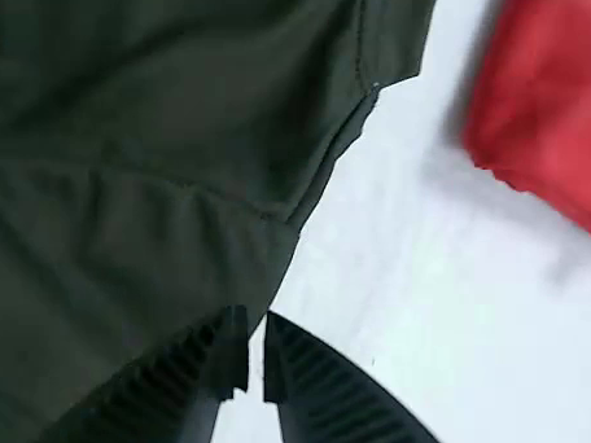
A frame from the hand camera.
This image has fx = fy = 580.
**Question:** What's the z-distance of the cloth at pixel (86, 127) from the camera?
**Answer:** Roughly 8.1 in from the viewpoint.

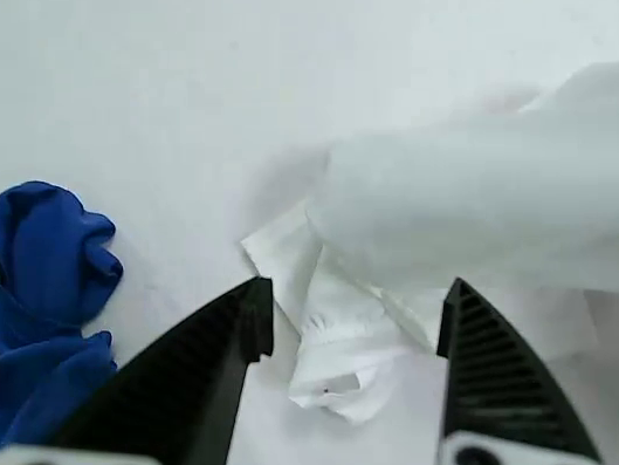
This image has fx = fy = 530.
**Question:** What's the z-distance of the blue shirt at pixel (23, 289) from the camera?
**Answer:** Roughly 12.7 in from the viewpoint.

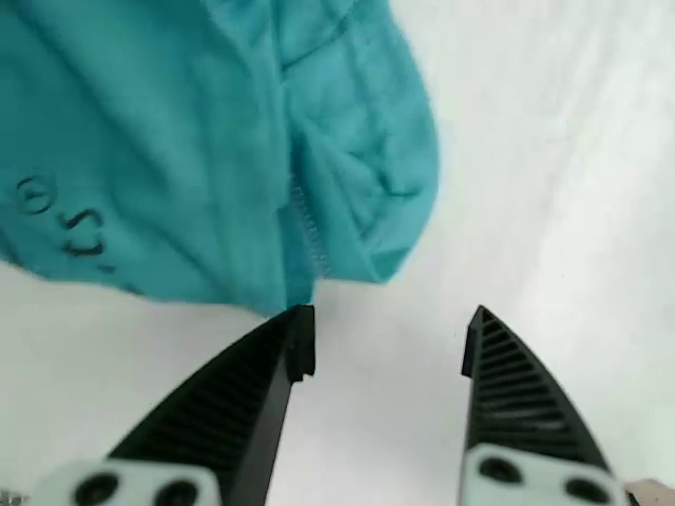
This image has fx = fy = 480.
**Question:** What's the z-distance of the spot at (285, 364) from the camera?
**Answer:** Roughly 4.5 in from the viewpoint.

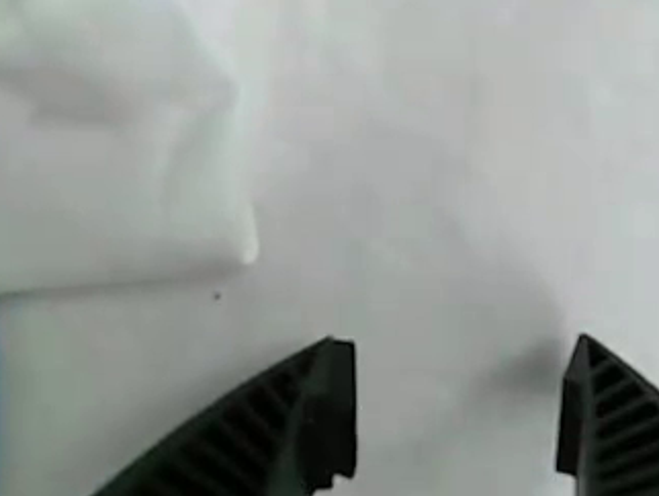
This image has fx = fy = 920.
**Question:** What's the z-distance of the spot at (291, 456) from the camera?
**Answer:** Roughly 4.2 in from the viewpoint.

